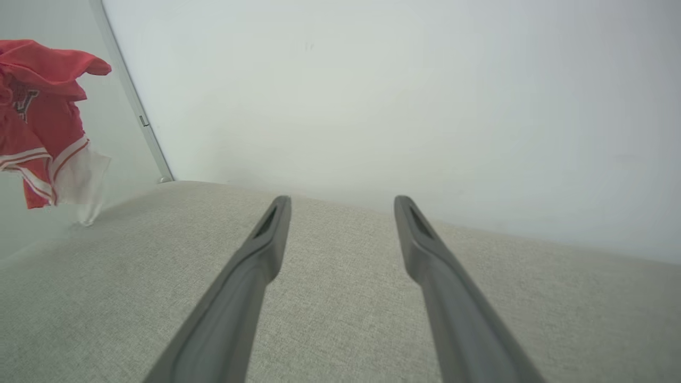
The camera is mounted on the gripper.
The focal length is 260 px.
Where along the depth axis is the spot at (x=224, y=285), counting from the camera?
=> 6.8cm
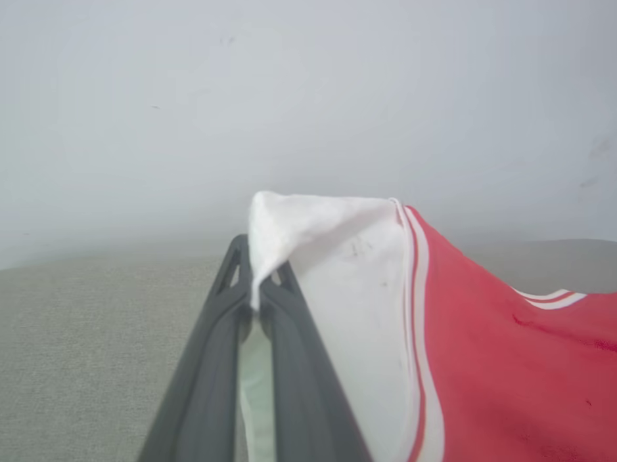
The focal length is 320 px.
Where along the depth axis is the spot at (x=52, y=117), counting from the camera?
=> 41.6cm
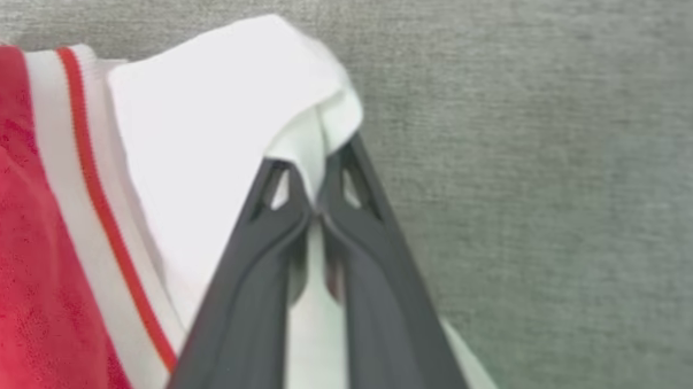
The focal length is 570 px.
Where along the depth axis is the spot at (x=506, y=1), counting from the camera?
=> 13.3cm
